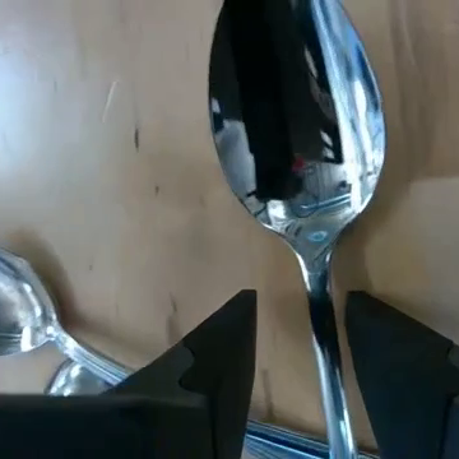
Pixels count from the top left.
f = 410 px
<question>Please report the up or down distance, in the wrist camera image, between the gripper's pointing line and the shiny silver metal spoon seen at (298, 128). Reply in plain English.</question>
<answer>You need 4.7 centimetres up.</answer>
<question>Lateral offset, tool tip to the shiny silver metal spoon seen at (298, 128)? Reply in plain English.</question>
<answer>Roughly 0.4 centimetres to the left for the shiny silver metal spoon seen at (298, 128).</answer>
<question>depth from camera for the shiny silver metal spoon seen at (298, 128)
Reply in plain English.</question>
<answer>8.4 centimetres or so.</answer>
